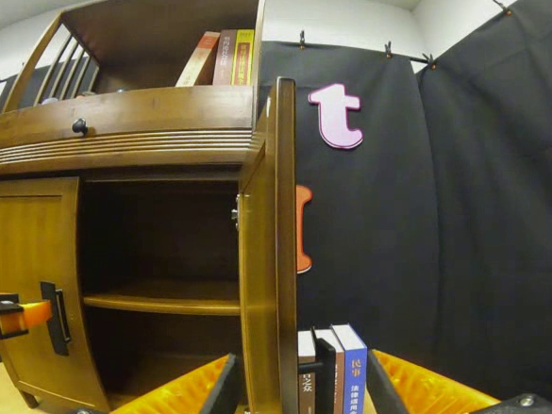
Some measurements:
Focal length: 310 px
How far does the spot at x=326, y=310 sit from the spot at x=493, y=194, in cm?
Roughly 65.3 centimetres.
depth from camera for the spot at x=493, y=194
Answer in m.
0.727 metres.
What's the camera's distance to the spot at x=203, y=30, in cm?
Approximately 74.4 centimetres.
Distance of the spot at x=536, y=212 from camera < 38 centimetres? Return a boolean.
false
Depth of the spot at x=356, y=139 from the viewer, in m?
It's roughly 0.997 metres from the lens.
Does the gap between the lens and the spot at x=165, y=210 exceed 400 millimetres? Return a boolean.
true
